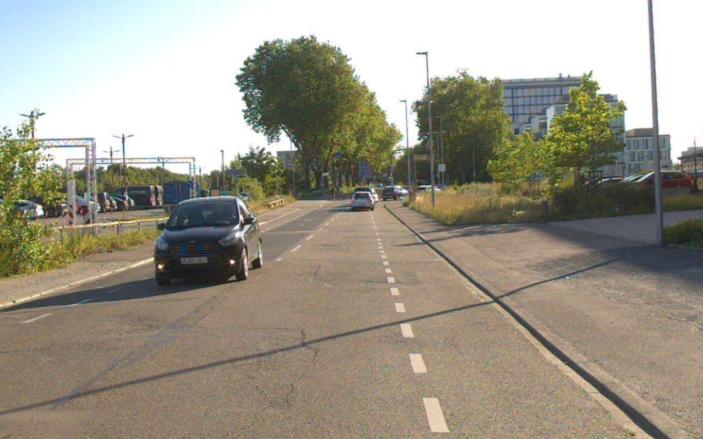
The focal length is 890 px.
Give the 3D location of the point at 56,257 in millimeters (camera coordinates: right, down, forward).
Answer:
(-7467, 924, 22868)

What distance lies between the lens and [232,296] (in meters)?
13.0

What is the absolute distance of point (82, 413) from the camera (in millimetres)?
6247

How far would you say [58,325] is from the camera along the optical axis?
36.2 feet

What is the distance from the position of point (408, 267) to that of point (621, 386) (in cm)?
1043

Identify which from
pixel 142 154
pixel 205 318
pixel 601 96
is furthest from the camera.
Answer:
pixel 142 154

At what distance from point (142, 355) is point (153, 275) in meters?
9.91

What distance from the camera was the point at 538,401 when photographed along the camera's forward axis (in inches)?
261

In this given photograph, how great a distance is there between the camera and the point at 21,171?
73.3 ft

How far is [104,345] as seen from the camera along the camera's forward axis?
9061 mm

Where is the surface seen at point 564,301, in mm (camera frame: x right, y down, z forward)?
(2804, 1025, 11636)

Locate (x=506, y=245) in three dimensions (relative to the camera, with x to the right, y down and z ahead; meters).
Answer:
(3.83, 0.62, 21.81)

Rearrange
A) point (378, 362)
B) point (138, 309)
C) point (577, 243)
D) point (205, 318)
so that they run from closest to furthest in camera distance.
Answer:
point (378, 362)
point (205, 318)
point (138, 309)
point (577, 243)

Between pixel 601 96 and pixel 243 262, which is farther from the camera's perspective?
pixel 601 96

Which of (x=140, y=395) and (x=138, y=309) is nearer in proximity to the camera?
(x=140, y=395)

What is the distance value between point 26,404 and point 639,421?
4.39 m

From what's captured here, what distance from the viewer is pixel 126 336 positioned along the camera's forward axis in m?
9.49

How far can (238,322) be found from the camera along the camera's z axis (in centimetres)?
1045

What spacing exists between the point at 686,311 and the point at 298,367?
4881mm

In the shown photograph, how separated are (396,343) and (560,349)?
167 cm

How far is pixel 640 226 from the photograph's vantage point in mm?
24743

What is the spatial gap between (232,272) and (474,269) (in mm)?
4631
